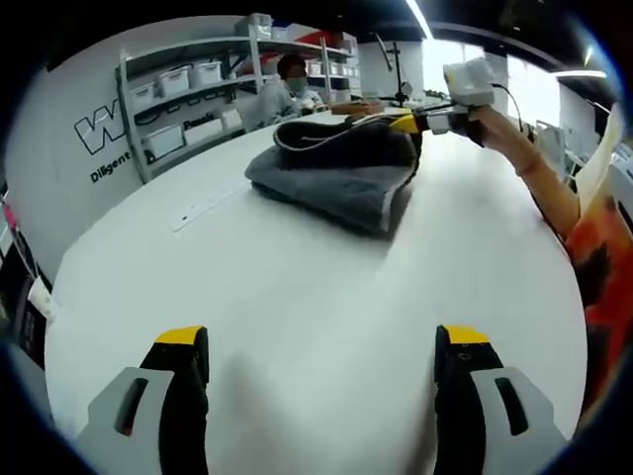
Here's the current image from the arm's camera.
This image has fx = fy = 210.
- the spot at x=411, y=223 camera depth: 0.23m
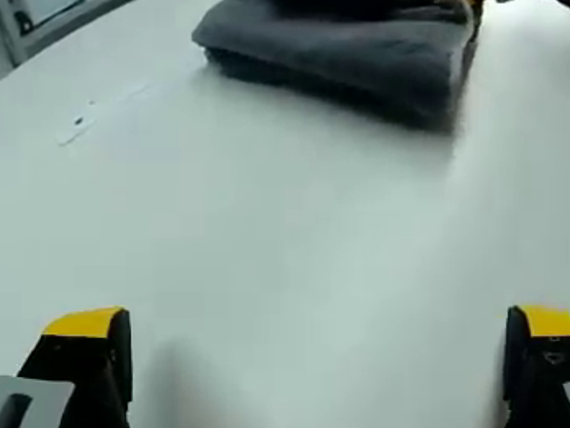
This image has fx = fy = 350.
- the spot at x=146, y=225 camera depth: 0.20m
